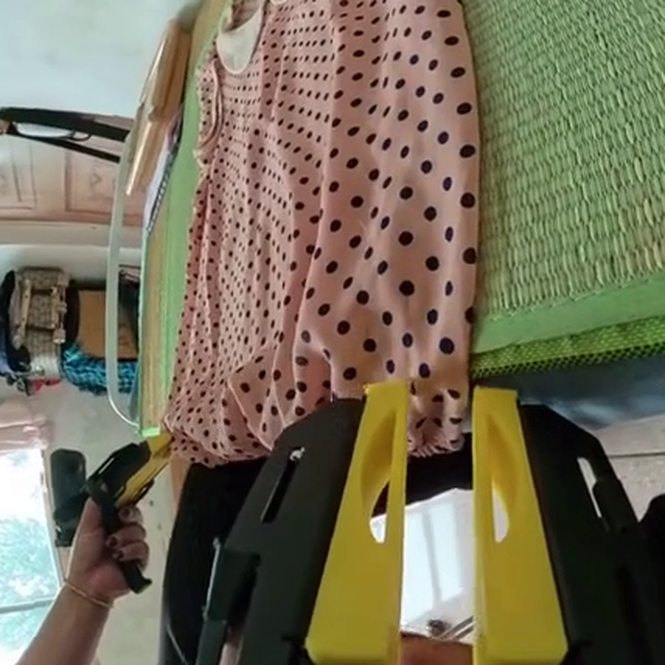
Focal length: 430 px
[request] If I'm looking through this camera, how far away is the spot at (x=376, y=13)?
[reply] 272 millimetres
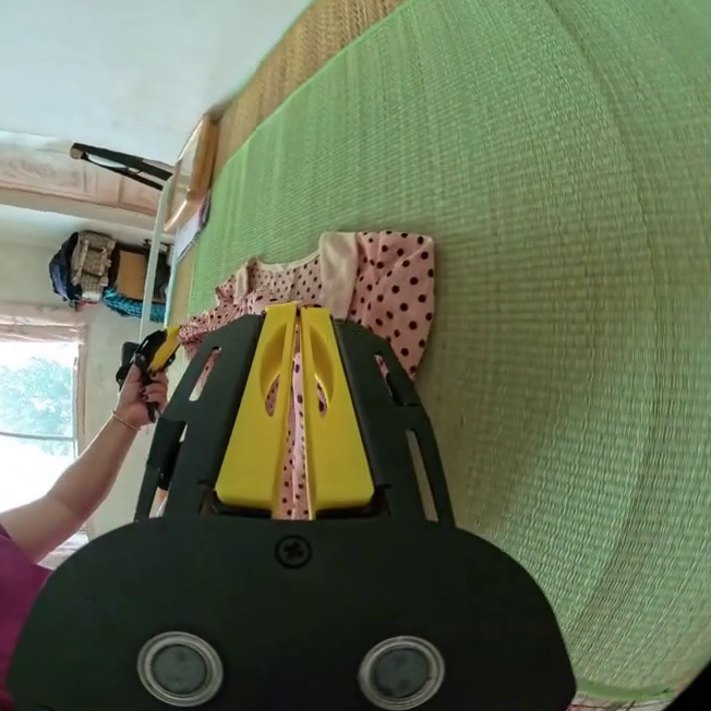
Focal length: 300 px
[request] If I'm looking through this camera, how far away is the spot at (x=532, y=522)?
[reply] 203 millimetres
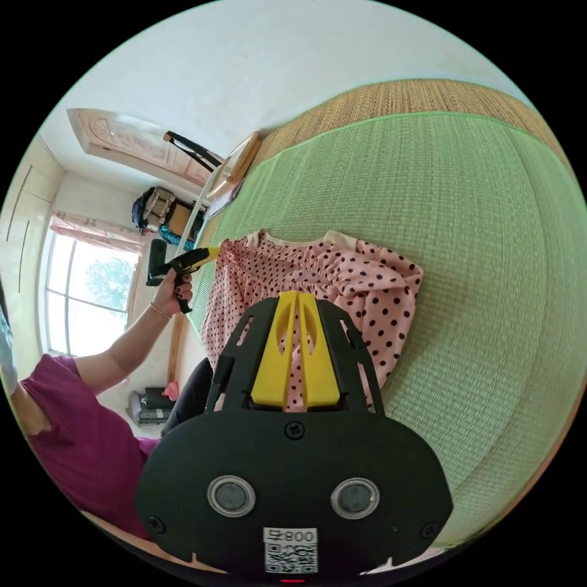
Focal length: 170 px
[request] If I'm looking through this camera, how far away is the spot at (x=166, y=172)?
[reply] 1357 millimetres
